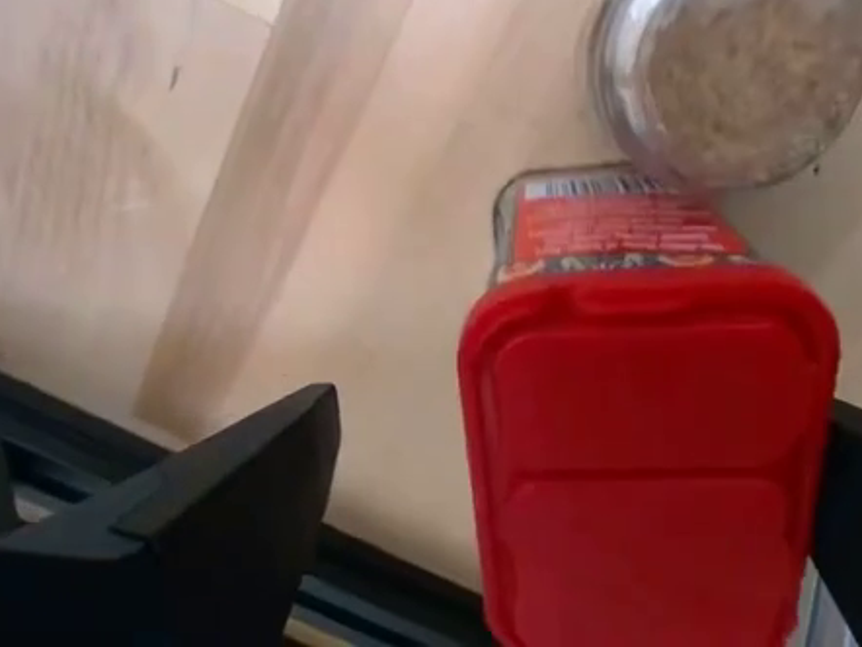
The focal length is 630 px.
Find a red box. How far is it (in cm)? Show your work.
Location: (650, 455)
Opposite edges: (463, 405), (831, 405)
Apparent size = 831 - 463 = 368 px
True size: about 4.5 cm
Distance = focal length * true size / apparent size = 630 * 4.5 / 368 = 7.7 cm
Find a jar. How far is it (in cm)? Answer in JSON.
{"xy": [734, 59], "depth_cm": 8.4}
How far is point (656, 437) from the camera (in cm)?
7.7
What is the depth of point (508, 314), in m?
0.073
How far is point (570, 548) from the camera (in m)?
0.084
